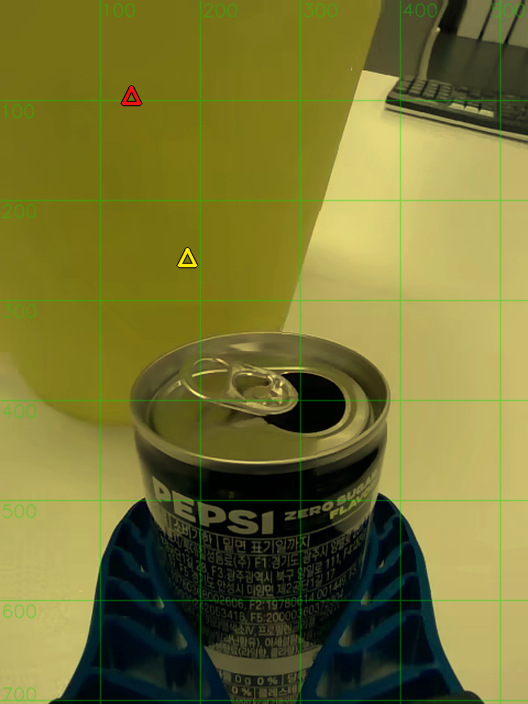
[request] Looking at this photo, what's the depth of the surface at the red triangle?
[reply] around 10.2 cm
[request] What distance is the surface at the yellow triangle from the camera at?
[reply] around 14.7 cm
